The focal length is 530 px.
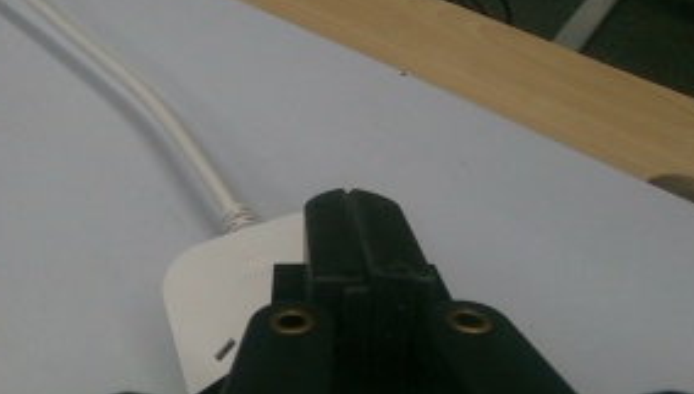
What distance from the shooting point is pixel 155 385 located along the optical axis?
17.9 centimetres

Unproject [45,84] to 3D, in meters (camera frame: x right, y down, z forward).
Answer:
(-0.153, -0.057, 0.255)

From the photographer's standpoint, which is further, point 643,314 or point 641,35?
point 641,35

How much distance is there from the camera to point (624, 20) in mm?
1475

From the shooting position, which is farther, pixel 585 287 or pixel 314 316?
pixel 585 287

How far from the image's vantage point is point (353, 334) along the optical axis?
7.6cm

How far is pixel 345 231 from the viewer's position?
85 millimetres

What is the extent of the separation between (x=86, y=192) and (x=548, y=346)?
0.196m

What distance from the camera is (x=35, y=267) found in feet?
0.651

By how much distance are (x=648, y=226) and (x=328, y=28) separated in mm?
198

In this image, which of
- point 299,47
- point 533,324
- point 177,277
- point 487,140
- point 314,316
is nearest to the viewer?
point 314,316

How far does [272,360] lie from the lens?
0.209 feet

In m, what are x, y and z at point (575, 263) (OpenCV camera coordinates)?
(0.092, 0.027, 0.226)

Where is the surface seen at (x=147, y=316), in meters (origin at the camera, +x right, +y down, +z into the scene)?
(-0.075, 0.045, 0.193)

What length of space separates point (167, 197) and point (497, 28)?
233 millimetres

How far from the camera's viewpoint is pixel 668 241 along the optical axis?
0.237 meters

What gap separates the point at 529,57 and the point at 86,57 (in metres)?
0.252

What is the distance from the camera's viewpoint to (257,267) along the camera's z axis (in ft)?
0.572

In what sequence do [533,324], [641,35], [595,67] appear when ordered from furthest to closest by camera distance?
[641,35] → [595,67] → [533,324]

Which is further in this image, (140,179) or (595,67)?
(595,67)

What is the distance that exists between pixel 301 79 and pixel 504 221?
0.120 meters

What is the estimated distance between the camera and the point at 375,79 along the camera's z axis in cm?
27.7

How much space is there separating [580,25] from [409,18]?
4.036 feet
